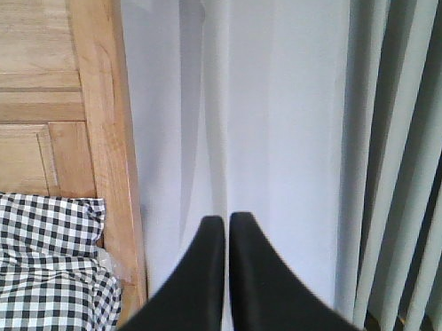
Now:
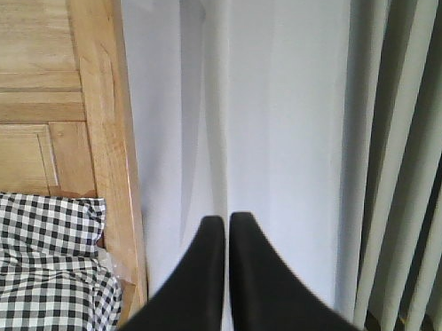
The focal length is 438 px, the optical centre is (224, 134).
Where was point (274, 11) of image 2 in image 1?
[274, 11]
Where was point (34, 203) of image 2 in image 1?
[33, 203]
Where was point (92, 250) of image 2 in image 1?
[92, 250]
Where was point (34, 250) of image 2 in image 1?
[33, 250]
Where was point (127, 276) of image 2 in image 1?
[126, 276]
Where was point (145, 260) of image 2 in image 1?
[144, 260]
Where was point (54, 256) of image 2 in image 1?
[54, 257]
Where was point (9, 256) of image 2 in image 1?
[8, 256]
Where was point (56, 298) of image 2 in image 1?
[55, 298]
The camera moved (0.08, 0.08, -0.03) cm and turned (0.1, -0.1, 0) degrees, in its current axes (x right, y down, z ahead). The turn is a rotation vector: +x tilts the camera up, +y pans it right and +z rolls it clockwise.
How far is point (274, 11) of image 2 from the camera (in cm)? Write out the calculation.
In image 1: (274, 11)
Lens distortion: small
With the camera's turn undone = (274, 11) rotated by (-0.1, 0.1, 0) degrees = (275, 12)
Shift in x = 275 - 274 = 1 px, too small to triangulate
Depth by eye: about 77.6 cm
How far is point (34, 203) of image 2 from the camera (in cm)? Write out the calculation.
In image 1: (33, 203)
Lens distortion: small
With the camera's turn undone = (33, 203) rotated by (-0.1, 0.1, 0) degrees = (34, 204)
Shift in y = 204 - 203 = 1 px, too small to triangulate
Depth by eye: about 76.5 cm
